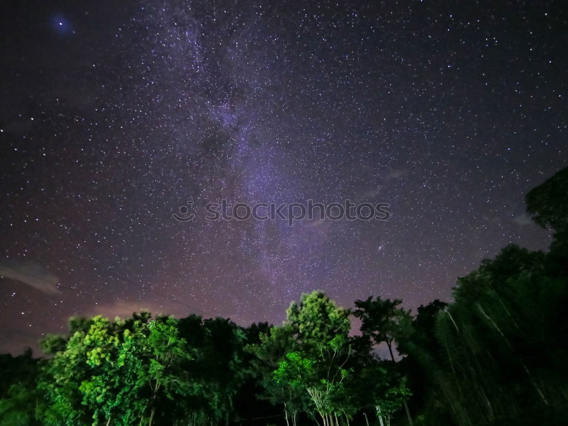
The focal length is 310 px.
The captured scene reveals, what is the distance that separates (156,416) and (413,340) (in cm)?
2006

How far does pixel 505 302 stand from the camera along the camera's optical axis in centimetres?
1845

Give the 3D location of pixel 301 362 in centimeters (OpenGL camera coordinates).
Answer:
(79, -684, -1421)

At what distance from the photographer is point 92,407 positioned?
1848 centimetres

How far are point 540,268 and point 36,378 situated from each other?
1633 inches

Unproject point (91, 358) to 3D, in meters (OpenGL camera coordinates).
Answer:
(-11.05, -8.39, -17.77)

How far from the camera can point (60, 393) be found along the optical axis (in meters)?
18.6

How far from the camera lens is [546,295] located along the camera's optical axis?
18080 mm

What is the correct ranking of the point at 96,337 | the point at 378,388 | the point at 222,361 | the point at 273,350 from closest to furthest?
the point at 378,388
the point at 96,337
the point at 273,350
the point at 222,361

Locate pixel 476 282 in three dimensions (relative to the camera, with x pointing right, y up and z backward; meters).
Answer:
(17.83, -6.49, -29.04)

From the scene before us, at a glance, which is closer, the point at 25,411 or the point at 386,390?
the point at 386,390

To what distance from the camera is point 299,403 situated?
2393 centimetres

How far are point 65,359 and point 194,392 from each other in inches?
324

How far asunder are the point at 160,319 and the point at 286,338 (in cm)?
854

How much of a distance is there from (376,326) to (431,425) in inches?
384

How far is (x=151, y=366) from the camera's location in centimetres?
1849

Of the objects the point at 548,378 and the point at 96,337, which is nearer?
the point at 548,378

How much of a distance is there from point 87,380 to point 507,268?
3490cm

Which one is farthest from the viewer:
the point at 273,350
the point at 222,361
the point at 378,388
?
the point at 222,361

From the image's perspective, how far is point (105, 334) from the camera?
18644 millimetres

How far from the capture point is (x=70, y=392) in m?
18.4

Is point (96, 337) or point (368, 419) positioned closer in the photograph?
point (96, 337)

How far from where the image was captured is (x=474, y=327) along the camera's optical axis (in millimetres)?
18762
